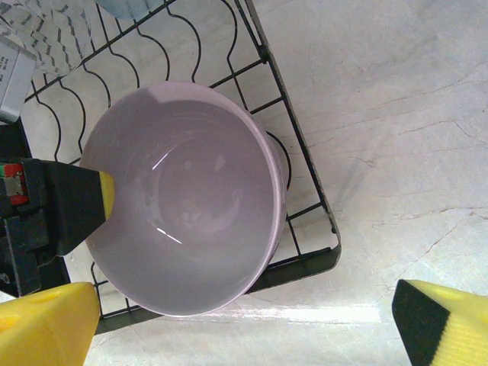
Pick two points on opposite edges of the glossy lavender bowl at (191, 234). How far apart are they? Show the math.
True span ≈ 14.9 cm
Edges: (175, 82), (193, 314)
Span in pixels = √((193 - 175)² + (314 - 82)²) = 233 px
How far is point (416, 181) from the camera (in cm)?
23.2
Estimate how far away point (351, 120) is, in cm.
24.6
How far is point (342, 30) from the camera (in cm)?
24.6
